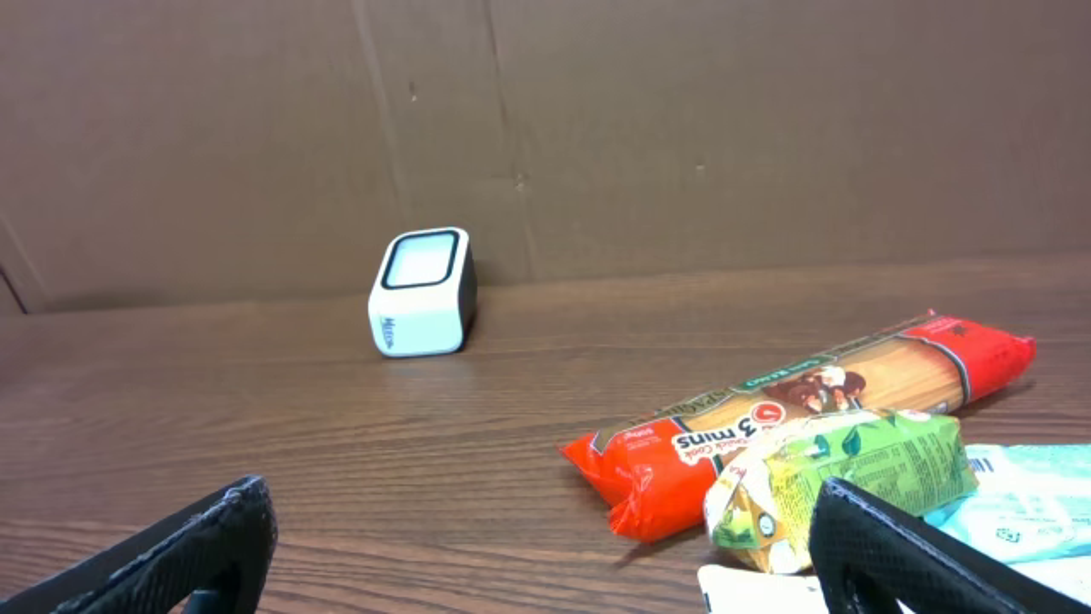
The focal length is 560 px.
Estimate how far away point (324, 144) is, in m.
0.65
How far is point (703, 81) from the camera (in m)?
0.54
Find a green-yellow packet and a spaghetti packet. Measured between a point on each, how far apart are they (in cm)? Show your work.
Green-yellow packet: at (892, 451), depth ~ 27.0 cm
Spaghetti packet: at (938, 360), depth ~ 35.3 cm
Gap in the image plane ~ 9.1 cm
Depth gap = 35.3 - 27.0 = 8.3 cm
Straight-line distance = sqrt(gap in the image plane**2 + depth gap**2) = sqrt(9.1**2 + 8.3**2) = 12.3 cm
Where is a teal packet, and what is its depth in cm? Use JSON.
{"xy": [1020, 519], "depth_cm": 26.4}
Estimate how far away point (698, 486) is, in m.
0.30
